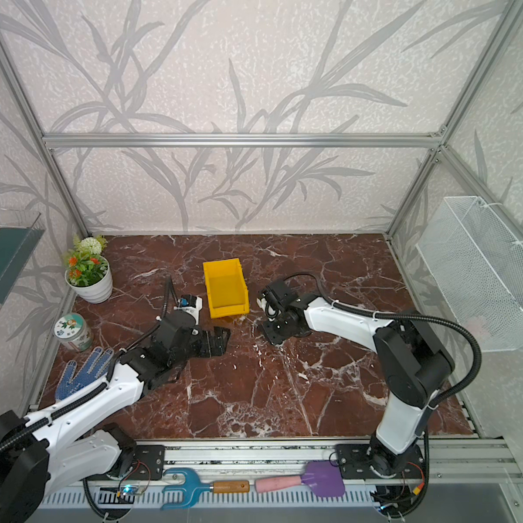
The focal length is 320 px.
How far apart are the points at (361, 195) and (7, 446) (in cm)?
117.7
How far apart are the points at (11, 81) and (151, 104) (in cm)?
34.3
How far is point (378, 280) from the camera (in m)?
1.105
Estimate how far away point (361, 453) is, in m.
0.759
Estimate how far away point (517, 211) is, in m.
0.750
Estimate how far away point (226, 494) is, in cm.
71.8
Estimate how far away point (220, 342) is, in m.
0.731
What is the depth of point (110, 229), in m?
1.271
